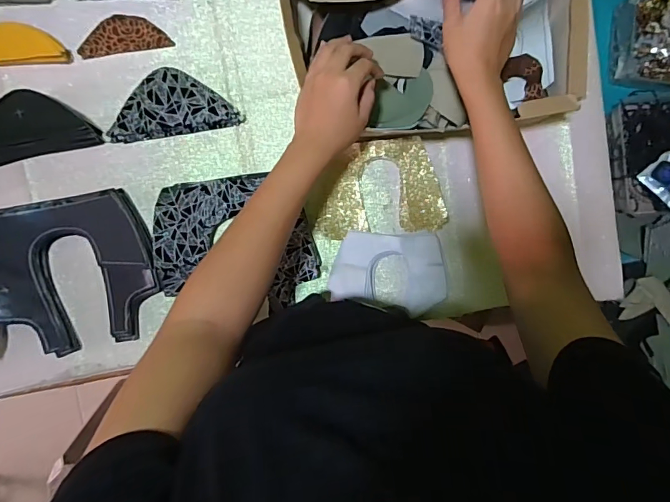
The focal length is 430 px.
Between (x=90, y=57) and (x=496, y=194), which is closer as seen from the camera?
(x=496, y=194)

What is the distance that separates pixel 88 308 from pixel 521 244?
541 mm

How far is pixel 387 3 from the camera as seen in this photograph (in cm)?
52.6

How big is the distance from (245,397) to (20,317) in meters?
0.431

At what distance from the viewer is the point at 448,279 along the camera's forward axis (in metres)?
0.608

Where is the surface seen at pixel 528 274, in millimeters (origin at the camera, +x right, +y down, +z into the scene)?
(178, 22, 382)

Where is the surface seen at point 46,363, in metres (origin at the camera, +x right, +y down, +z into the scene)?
(-0.375, 0.147, 0.616)

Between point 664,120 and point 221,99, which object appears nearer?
point 221,99

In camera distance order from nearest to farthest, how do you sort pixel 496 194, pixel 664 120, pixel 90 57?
pixel 496 194 → pixel 90 57 → pixel 664 120

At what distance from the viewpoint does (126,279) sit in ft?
1.890

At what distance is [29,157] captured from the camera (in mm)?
576

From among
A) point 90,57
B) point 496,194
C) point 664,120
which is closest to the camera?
point 496,194

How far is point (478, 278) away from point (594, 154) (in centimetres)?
24.0

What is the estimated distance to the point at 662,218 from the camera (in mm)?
680

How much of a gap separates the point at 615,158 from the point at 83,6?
79.5 centimetres

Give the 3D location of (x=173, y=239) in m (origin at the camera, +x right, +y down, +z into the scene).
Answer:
(-0.197, -0.015, 0.562)

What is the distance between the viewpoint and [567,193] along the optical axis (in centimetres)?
59.9

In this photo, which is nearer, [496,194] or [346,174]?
[496,194]

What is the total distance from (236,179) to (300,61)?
0.538 feet

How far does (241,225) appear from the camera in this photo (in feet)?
1.367

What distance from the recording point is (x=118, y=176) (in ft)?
1.915

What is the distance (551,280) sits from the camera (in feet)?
1.211

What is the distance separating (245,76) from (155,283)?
0.289 meters
